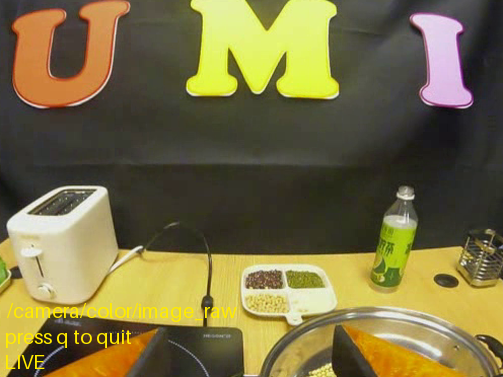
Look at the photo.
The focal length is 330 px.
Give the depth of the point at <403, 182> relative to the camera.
726 millimeters
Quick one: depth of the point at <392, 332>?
339 millimeters
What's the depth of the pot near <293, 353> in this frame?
302 millimeters
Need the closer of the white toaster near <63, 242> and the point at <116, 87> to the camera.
the white toaster near <63, 242>
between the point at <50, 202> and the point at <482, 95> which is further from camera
the point at <482, 95>
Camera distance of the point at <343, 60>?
686 millimeters
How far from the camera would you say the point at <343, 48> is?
678 millimeters
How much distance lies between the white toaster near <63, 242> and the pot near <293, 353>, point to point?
348 millimeters
